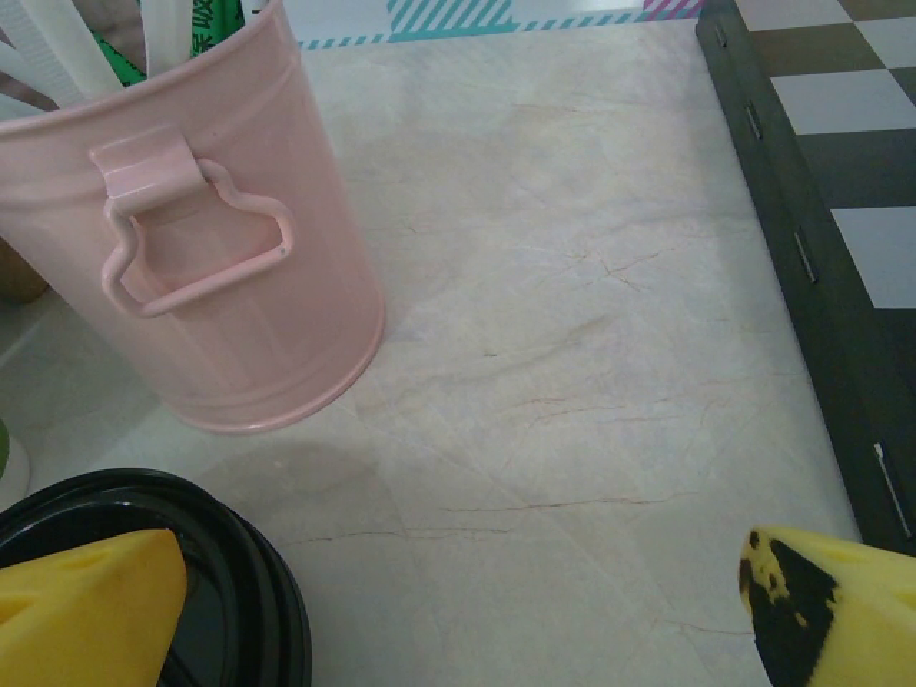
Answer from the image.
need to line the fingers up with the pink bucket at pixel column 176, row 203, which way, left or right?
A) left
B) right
A
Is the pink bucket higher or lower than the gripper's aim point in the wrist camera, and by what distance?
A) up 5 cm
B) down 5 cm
A
